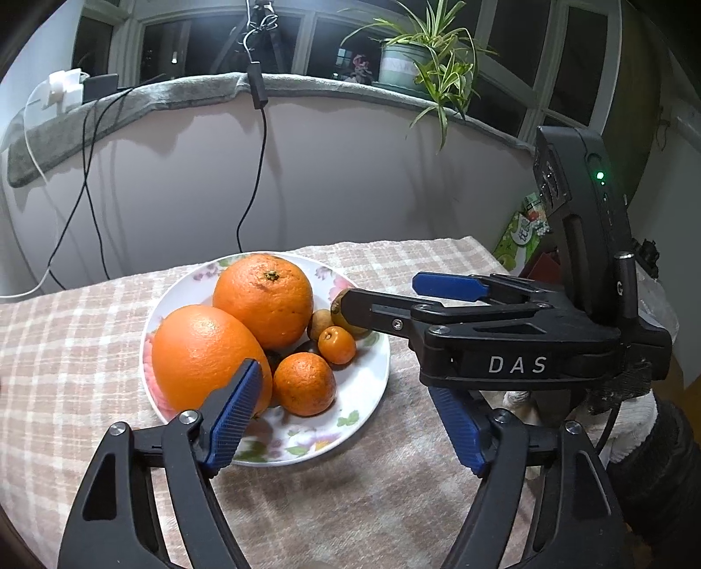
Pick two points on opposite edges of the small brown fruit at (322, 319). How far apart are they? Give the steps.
True size ~ 2.1 cm
Edges: (309, 333), (330, 312)
Size in the image = sqrt((330 - 309)**2 + (333 - 312)**2) = 30 px
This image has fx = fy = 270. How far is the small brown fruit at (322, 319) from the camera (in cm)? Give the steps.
Depth = focal length * true size / size in the image = 270 * 2.1 / 30 = 18.9 cm
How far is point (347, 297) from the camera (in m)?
0.140
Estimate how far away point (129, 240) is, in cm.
33.1
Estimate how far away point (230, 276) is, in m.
0.170
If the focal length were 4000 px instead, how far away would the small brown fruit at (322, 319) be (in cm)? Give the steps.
Depth = focal length * true size / size in the image = 4000 * 2.1 / 30 = 280.0 cm
